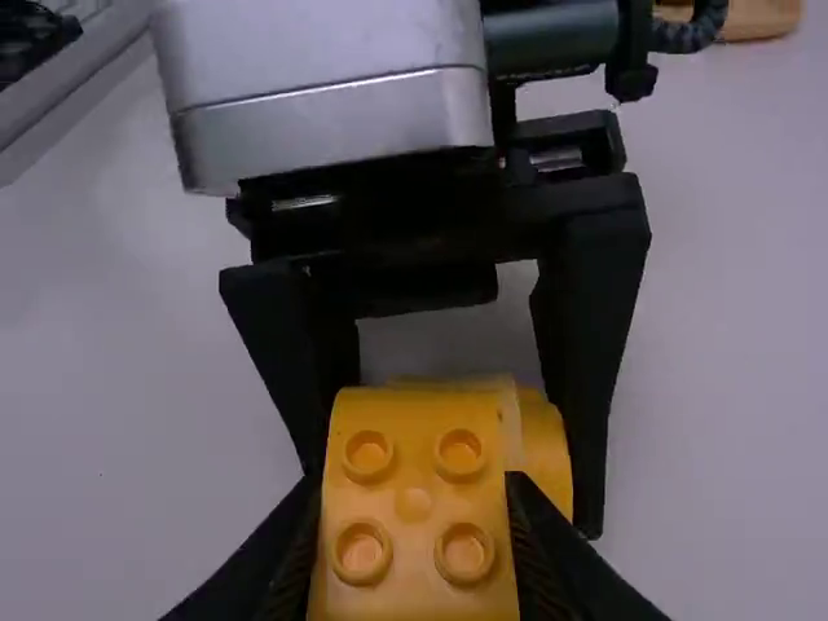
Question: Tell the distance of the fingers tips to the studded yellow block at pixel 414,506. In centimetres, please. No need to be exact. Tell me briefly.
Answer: The studded yellow block at pixel 414,506 lies roughly 1 cm from the fingertips.

